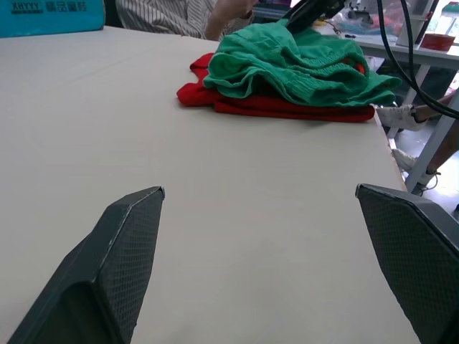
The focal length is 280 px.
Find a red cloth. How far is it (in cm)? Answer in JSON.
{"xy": [193, 94], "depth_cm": 32.9}
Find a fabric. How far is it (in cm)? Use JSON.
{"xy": [310, 66], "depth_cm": 33.8}
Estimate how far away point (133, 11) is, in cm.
84.6
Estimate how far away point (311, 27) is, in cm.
43.3
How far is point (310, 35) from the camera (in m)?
0.419
